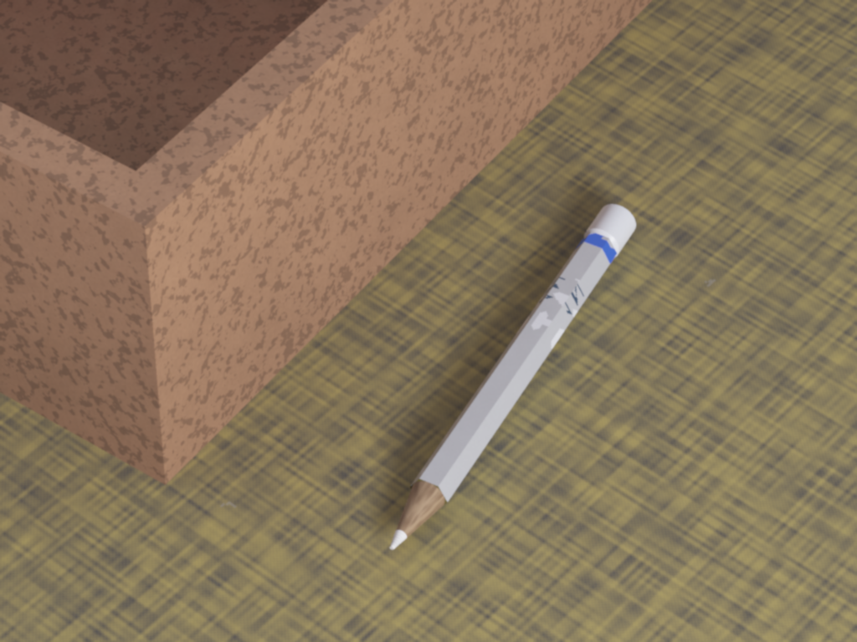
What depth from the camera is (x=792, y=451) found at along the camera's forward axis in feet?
2.031

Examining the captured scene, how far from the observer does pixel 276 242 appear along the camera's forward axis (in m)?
0.606

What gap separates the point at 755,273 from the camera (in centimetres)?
65.5

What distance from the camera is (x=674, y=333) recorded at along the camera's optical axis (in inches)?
25.29

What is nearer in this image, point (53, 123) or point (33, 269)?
point (33, 269)

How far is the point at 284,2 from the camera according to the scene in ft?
2.339

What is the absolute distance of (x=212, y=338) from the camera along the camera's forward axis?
0.600 metres

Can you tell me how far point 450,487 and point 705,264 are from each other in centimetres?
9.1

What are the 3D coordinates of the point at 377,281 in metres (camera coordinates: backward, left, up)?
(-0.652, 0.011, 0.009)

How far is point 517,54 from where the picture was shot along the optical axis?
0.667 meters

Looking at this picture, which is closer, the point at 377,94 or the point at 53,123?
the point at 377,94

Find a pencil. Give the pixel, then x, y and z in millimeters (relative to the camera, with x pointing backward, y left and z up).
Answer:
(515, 369), at (-623, -18, -10)

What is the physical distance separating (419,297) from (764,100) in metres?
0.104

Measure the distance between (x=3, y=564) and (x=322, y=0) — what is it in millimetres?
184

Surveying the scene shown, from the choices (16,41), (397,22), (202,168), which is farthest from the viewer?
(16,41)

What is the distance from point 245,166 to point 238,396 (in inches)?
2.45

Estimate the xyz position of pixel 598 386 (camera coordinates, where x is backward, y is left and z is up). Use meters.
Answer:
(-0.631, -0.036, -0.014)

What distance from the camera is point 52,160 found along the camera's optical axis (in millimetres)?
568
